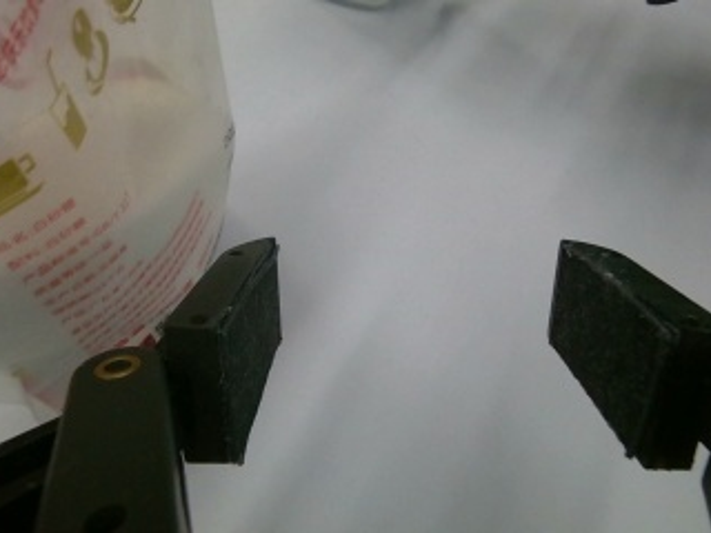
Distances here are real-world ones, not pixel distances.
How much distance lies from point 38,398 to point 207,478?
0.065m

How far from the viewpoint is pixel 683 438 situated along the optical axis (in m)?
0.073

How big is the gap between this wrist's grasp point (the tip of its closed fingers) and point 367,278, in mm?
106

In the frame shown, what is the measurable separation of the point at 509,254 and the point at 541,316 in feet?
0.112

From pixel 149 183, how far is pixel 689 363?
110 millimetres

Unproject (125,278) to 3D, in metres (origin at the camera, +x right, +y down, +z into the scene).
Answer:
(-0.056, 0.003, 0.118)

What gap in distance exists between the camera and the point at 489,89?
0.959ft

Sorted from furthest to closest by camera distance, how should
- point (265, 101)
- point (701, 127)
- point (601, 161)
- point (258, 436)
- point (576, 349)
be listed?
point (701, 127) → point (601, 161) → point (265, 101) → point (258, 436) → point (576, 349)

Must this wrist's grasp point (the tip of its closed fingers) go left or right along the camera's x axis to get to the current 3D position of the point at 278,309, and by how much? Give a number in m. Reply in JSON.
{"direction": "left", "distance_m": 0.030}

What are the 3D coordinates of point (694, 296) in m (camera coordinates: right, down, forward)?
(0.182, 0.016, 0.252)

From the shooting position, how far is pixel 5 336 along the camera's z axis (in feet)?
0.324

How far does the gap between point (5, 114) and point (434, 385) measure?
17.1 cm

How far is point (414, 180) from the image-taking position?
0.248m

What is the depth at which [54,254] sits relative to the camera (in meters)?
0.091

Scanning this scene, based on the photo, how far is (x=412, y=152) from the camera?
10.09 inches

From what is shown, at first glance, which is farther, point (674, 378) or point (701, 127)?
point (701, 127)

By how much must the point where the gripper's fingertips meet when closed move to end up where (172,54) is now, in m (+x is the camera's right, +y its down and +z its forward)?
(-0.058, -0.054, 0.008)

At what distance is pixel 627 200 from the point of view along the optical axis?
0.897 ft

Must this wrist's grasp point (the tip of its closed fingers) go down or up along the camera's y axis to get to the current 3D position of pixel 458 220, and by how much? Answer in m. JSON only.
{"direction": "up", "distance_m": 0.025}

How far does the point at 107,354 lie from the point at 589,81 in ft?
1.113

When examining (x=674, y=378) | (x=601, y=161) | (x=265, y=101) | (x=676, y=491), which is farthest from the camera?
(x=601, y=161)

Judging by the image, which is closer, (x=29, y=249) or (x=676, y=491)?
(x=29, y=249)

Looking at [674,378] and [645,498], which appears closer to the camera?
[674,378]

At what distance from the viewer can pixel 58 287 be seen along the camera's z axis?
99mm

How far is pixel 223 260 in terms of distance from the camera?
0.095 meters

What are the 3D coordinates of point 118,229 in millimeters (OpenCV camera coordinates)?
(-50, -8, 103)

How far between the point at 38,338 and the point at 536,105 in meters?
0.285
